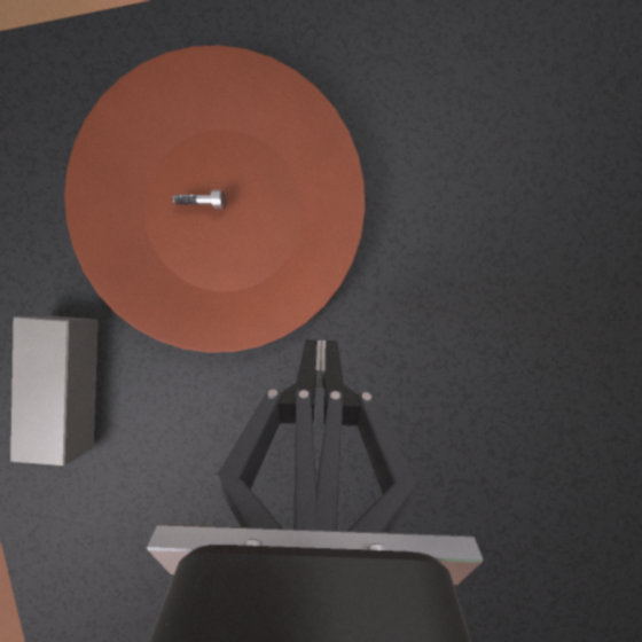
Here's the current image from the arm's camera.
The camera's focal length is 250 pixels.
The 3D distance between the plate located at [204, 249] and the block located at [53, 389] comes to 16.7 centimeters.
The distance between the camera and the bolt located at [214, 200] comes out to 20.4 centimeters.
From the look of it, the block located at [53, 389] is 20.3 centimeters from the camera.
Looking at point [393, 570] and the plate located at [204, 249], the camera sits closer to point [393, 570].
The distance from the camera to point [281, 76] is 19.8 centimeters.
